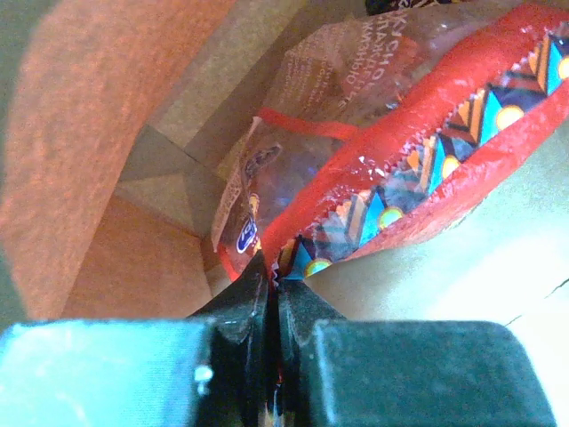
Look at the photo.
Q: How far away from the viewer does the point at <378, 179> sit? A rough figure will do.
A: about 11 cm
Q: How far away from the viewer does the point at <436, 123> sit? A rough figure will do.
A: about 11 cm
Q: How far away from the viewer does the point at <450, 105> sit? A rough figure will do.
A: about 11 cm
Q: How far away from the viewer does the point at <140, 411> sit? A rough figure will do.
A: about 3 cm
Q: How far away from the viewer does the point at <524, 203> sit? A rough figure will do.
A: about 23 cm
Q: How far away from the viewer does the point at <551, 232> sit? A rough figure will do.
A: about 23 cm
